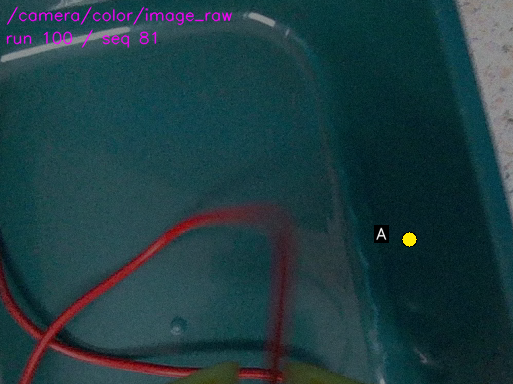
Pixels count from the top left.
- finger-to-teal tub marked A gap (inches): 2
